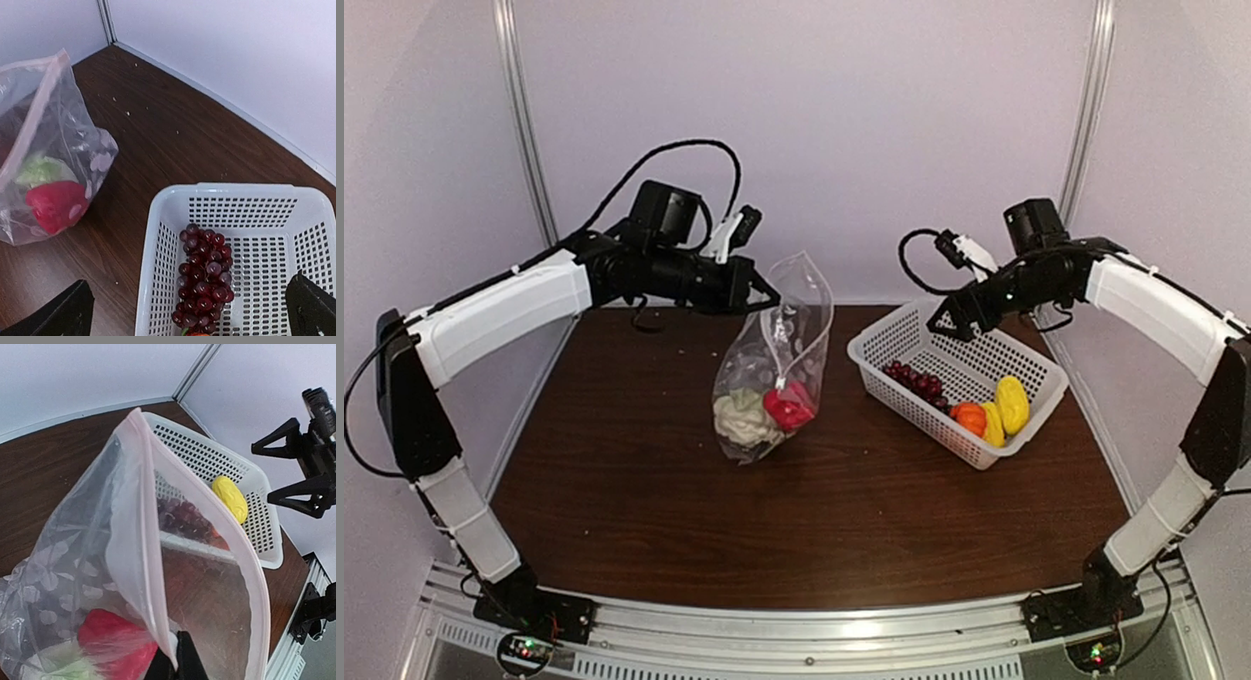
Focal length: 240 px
1. Along the viewing direction, how far away is the grapes seen at <203, 268>? Report lengths in cm. Just the number.
32.4
2. Next: the spot at <116, 50> or the basket seen at <238, 191>, which is closer to the camera?
basket seen at <238, 191>
3. Please tell me the depth of the spot at <324, 47> as seen from the camera. Report lengths in cm. Just the number.
29.3
4. Check whether the spot at <297, 15> lies at a greater depth than the spot at <314, 166>. Reply YES or NO.
NO
